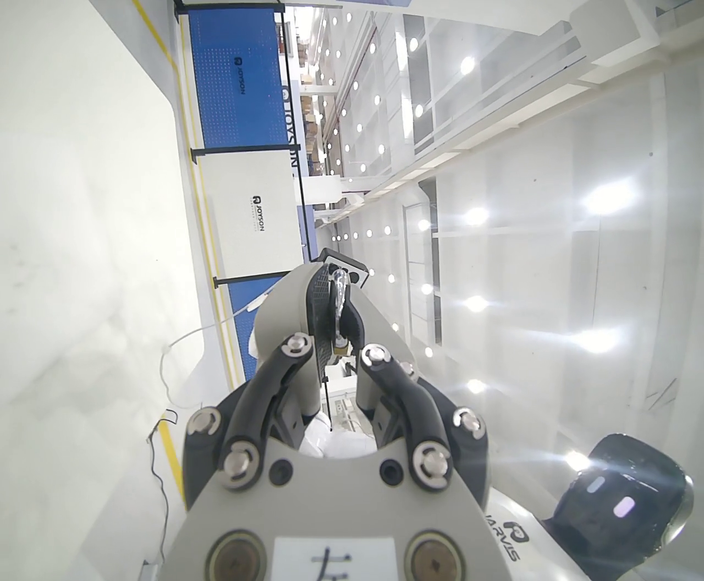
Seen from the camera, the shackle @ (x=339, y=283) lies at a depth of 0.12 m.
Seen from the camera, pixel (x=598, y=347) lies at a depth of 3.66 m.
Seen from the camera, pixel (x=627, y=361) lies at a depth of 3.39 m.
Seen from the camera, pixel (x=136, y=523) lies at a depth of 1.15 m.
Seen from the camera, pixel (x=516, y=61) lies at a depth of 3.60 m.
